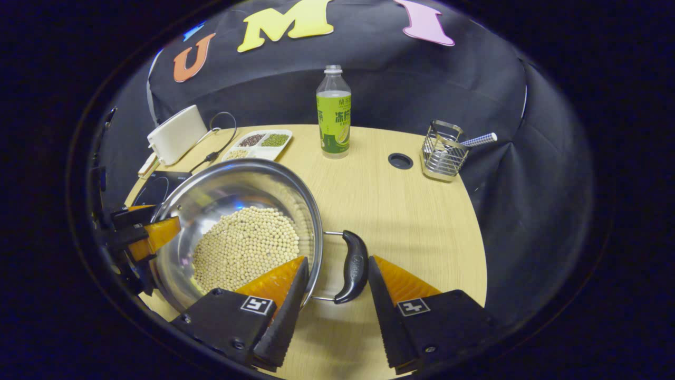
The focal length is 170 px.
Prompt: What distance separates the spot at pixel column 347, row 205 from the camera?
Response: About 28 cm from the camera.

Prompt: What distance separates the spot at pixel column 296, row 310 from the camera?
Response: About 8 cm from the camera.

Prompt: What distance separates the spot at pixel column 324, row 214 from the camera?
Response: About 27 cm from the camera.

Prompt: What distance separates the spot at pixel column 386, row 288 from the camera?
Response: About 9 cm from the camera.

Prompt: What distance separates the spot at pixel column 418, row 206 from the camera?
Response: About 27 cm from the camera.

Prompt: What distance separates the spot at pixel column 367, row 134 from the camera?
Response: About 44 cm from the camera.

